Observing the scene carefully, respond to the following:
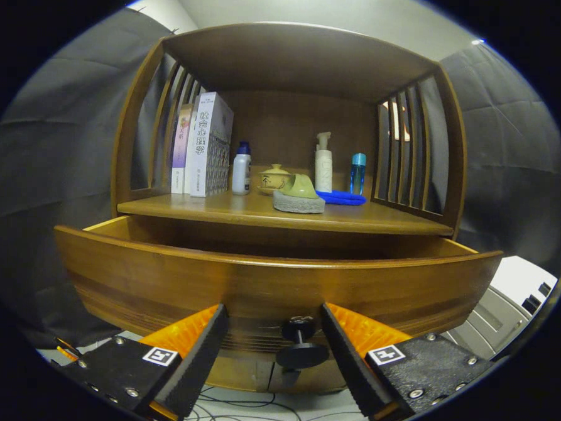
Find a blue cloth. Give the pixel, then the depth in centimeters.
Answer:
(342, 198), 42.9 centimeters

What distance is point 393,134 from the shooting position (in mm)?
450

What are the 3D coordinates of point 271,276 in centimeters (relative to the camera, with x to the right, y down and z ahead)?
(-0.6, 5.3, 13.7)

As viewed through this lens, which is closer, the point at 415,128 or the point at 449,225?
the point at 449,225

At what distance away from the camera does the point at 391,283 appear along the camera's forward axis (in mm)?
141

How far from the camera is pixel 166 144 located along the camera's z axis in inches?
14.09

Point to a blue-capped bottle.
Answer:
(357, 173)

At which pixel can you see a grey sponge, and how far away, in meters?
[298, 200], 0.278 meters

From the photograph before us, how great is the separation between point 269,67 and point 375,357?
57.1 centimetres

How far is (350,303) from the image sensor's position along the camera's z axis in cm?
14.3

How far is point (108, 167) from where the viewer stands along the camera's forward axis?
0.57m

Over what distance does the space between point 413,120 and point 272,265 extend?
0.47 meters

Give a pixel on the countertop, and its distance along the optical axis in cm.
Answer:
(243, 211), 26.7 cm

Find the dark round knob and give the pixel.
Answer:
(301, 345)

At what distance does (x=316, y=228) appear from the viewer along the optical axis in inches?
9.64

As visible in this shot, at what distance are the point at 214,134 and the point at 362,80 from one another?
0.40 meters

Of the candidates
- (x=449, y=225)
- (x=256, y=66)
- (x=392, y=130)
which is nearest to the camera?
(x=449, y=225)

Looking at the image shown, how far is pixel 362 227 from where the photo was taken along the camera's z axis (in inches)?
9.58

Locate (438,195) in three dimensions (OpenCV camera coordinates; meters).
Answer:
(0.296, -0.037, 0.303)

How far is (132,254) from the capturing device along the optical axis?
0.440 feet

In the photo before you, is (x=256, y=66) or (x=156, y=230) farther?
(x=256, y=66)

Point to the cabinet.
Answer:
(447, 162)

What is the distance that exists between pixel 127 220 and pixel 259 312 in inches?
9.28
